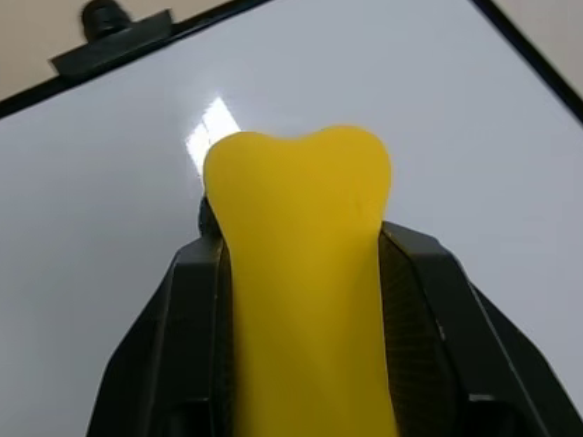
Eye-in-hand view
distance from camera to point x=506, y=359	68 millimetres
spatial distance point x=496, y=100 to point x=229, y=286	80 millimetres
depth to point x=395, y=425	83 millimetres
distance camera to point x=489, y=388	65 millimetres
